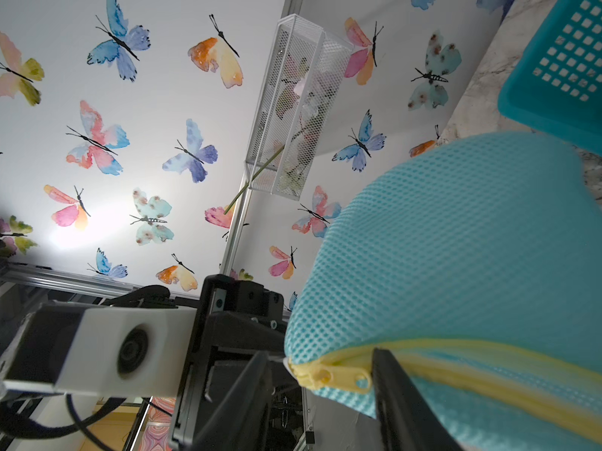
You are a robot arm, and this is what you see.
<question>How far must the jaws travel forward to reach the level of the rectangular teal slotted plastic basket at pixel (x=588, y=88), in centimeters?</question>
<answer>27.6 centimeters</answer>
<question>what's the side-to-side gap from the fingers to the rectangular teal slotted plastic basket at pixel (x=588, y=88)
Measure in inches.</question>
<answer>right 12.7 inches</answer>
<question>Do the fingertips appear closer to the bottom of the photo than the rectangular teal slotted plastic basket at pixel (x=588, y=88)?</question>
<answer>yes</answer>
